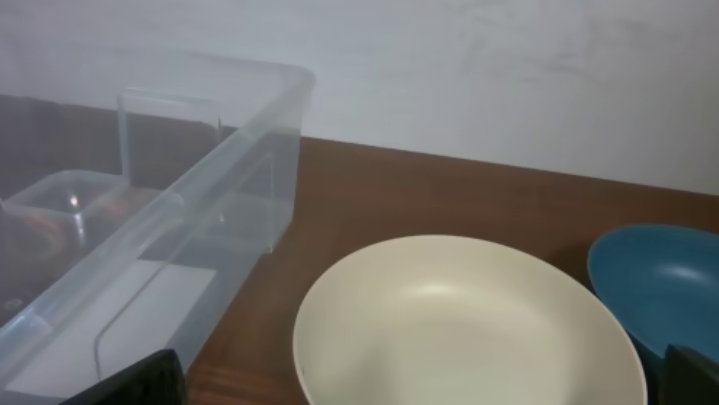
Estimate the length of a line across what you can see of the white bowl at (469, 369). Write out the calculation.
True size ≈ 19.9 cm
Opposite edges: (294, 351), (633, 351)
Apparent size = 633 − 294 = 339 px
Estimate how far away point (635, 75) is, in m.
0.55
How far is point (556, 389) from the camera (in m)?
0.30
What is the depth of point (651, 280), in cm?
42.2
